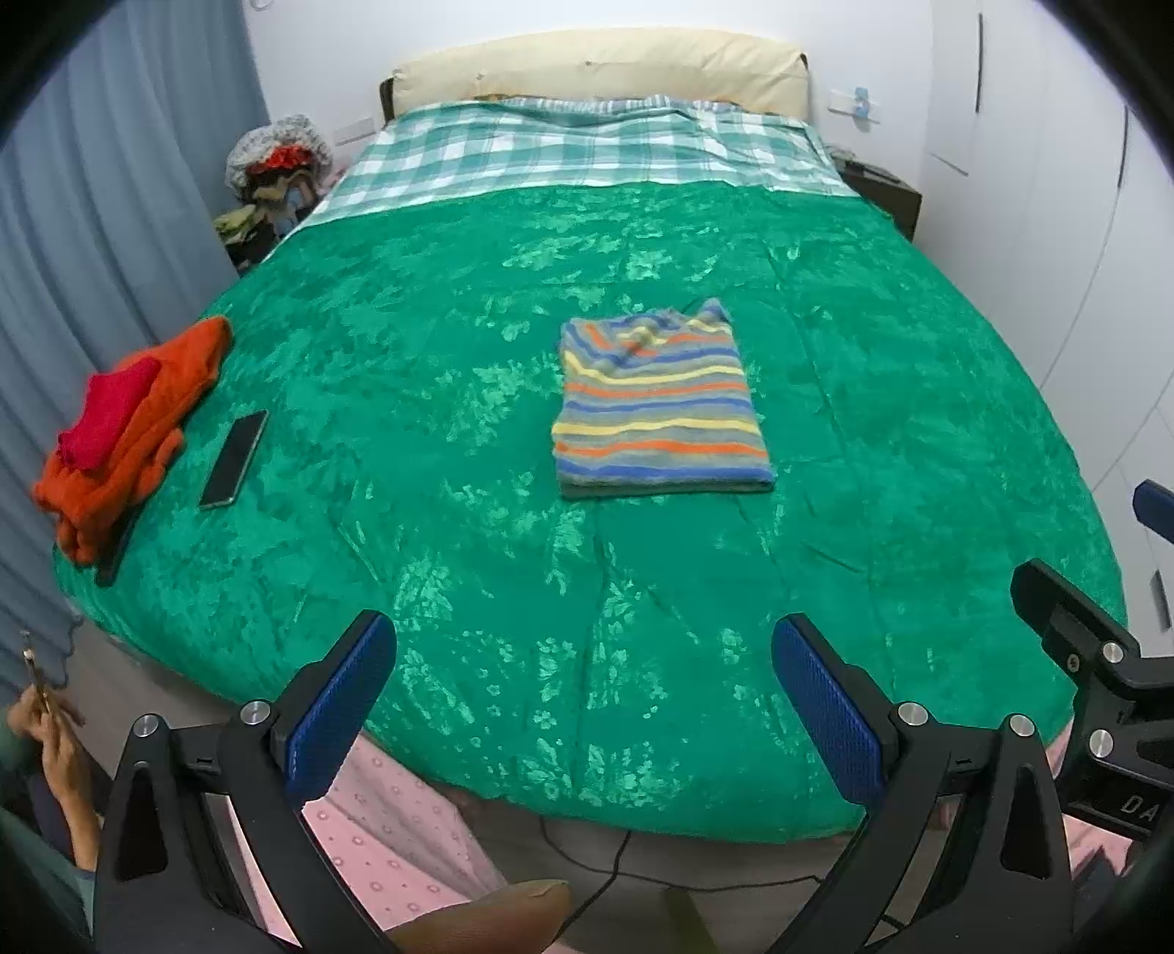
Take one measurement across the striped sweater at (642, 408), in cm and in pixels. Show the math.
Physical size ≈ 19.4 cm
Opposite edges: (556, 421), (749, 393)
Size in the image = √((749 − 556)² + (421 − 393)²) = 195 px
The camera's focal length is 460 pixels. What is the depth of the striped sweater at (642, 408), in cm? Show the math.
Distance = focal length × physical size ÷ size in the image = 460 × 19.4 ÷ 195 = 45.8 cm
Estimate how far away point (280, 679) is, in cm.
30.3
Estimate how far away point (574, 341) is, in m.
0.497
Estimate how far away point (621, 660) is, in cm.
30.0
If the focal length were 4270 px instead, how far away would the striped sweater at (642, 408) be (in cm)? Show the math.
Distance = focal length × physical size ÷ size in the image = 4270 × 19.4 ÷ 195 = 424.8 cm
